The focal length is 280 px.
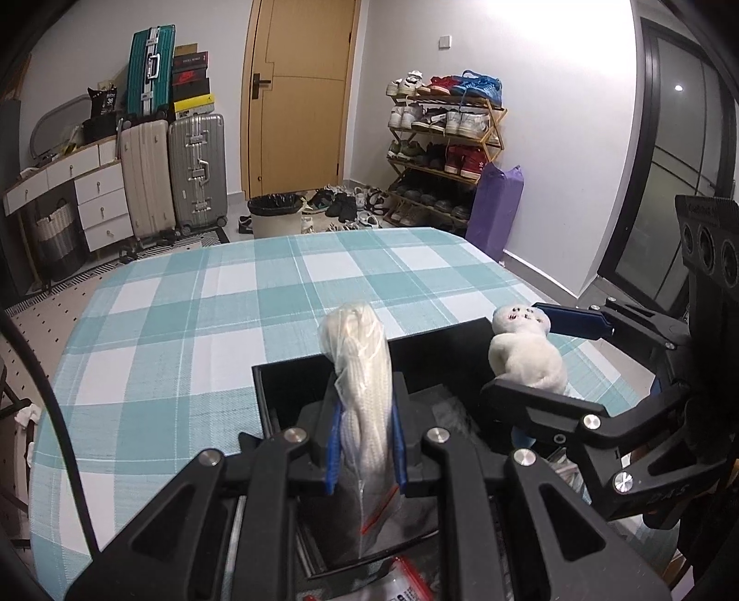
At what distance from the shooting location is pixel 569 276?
1.17 metres

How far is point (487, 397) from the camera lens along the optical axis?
0.10 metres

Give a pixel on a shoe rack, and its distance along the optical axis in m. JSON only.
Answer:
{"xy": [444, 148], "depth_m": 1.351}

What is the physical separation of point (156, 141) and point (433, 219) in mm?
1672

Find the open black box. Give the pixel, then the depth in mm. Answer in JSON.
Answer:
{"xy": [287, 393], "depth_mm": 167}

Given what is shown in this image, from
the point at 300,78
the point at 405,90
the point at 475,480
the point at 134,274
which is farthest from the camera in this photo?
the point at 300,78

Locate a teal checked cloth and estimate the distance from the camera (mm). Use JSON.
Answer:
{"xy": [185, 324], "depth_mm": 271}

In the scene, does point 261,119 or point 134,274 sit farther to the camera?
point 261,119

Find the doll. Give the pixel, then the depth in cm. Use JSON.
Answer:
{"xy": [524, 352], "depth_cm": 10.7}

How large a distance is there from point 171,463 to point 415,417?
19.3cm

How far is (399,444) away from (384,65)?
247.9 centimetres

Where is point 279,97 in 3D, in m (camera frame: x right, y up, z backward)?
(-0.684, 1.624, -1.677)

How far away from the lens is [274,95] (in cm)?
164.4

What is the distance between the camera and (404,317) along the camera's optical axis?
324mm

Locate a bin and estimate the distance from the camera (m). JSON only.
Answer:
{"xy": [275, 215], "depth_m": 1.061}

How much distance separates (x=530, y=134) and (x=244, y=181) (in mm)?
2018

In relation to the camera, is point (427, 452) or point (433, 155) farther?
point (433, 155)

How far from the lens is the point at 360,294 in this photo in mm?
352

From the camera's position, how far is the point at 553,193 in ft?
3.56

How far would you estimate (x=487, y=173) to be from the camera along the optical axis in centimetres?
110.6

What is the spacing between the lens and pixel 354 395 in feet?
0.29

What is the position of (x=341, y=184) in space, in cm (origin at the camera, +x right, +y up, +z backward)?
(-24.8, 114.9, -248.4)
